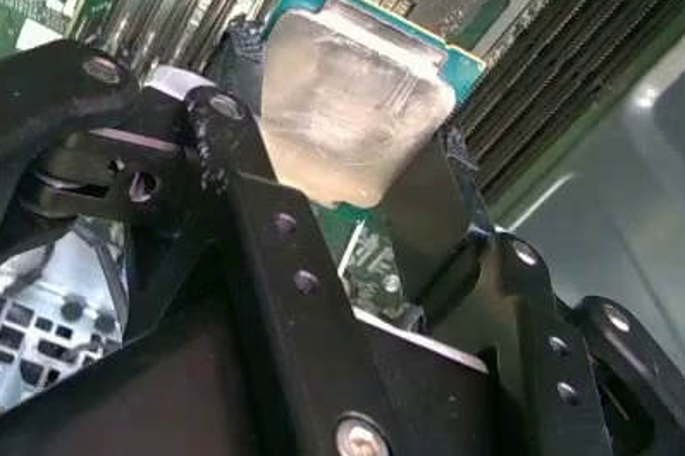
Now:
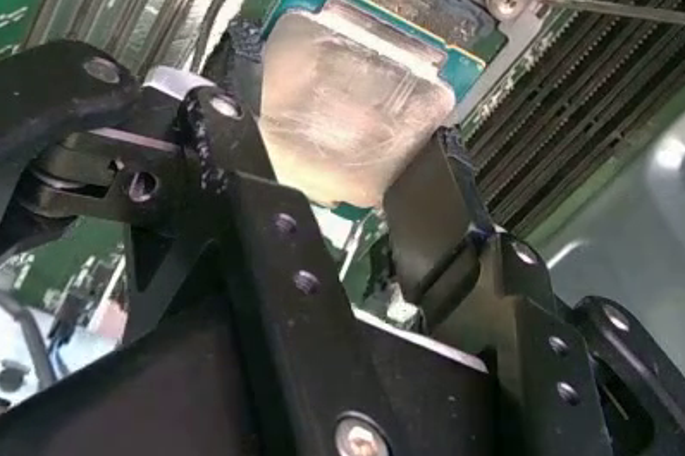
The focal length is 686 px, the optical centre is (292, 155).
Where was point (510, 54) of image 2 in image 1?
[511, 14]
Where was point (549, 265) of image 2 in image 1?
[544, 197]
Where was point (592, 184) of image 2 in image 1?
[580, 127]
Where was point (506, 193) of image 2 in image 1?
[507, 134]
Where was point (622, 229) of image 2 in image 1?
[604, 162]
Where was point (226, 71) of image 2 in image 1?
on the gripper
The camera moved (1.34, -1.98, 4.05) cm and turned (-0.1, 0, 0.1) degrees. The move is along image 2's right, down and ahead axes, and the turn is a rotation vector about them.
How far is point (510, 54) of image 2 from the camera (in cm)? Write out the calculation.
In image 1: (511, 14)
Lens distortion: small
With the camera's turn undone = (511, 14) rotated by (0.1, 0, -0.1) degrees = (511, 12)
Parallax in y = 12 − 54 = -42 px
Pixels from centre = 12 − 155 = -143 px
Depth = (focal length × move down − pixels from centre × move ahead) ÷ parallax = (686 × (-1.98) − (-143) × 4.05) ÷ (-42) = (-1358.28 − (-579.15)) ÷ (-42) = -779.13 ÷ (-42) = 18.6 cm
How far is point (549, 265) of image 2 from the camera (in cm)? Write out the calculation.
In image 1: (544, 197)
Lens distortion: small
With the camera's turn undone = (544, 197) rotated by (0.1, 0, -0.1) degrees = (544, 195)
Parallax in y = 195 − 265 = -70 px
Pixels from centre = 195 − 155 = 40 px
Depth = (focal length × move down − pixels from centre × move ahead) ÷ parallax = (686 × (-1.98) − 40 × 4.05) ÷ (-70) = (-1358.28 − 162) ÷ (-70) = -1520.28 ÷ (-70) = 21.7 cm
